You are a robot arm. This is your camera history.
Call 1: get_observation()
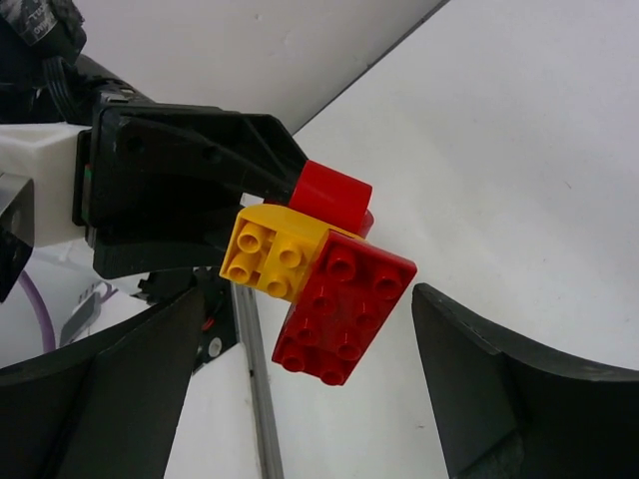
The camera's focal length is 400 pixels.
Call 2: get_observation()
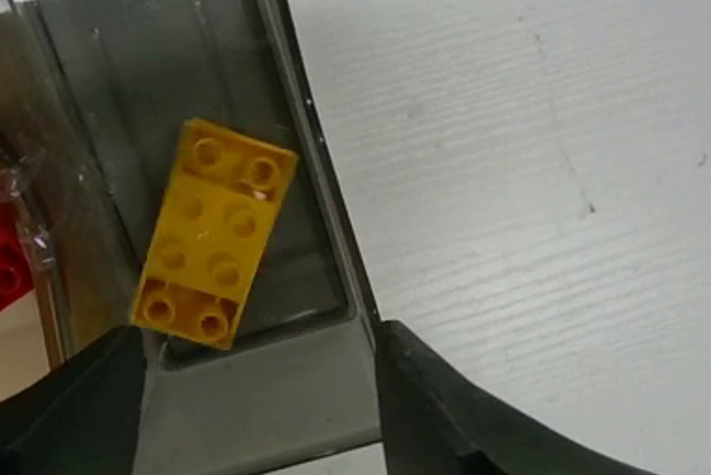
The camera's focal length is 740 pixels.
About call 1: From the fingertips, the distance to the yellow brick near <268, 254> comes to 2.1 cm.
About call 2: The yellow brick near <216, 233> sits 6.3 cm from the gripper's fingertips.
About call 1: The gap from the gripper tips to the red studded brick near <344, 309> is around 1.7 cm.
